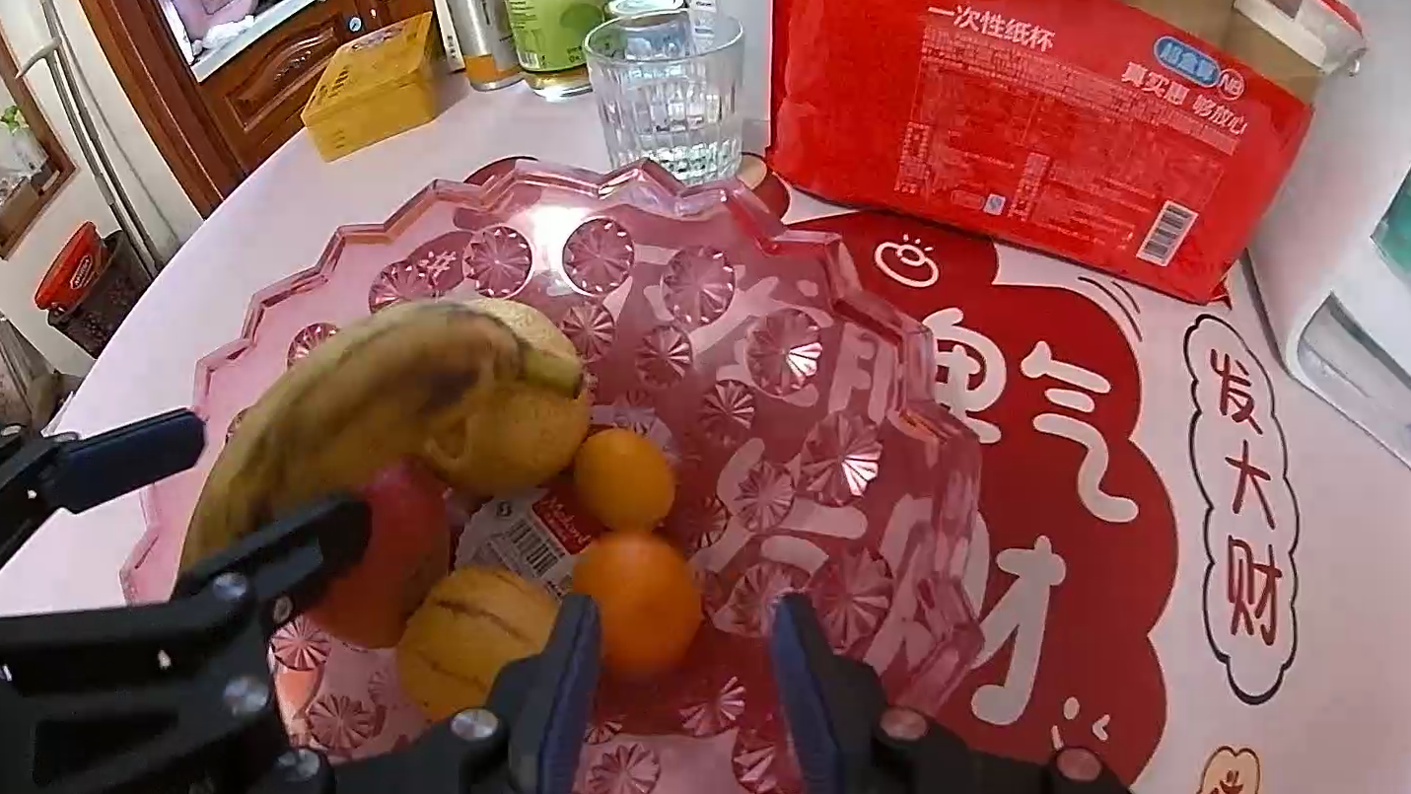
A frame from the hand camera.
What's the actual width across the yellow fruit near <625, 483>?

To fit around the yellow fruit near <625, 483>, the fingers should spread 3.6 cm.

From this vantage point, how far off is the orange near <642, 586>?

The orange near <642, 586> has a depth from the camera of 16.4 cm.

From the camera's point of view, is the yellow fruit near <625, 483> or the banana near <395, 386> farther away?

Of the two, the banana near <395, 386> and the yellow fruit near <625, 483>, the farther is the yellow fruit.

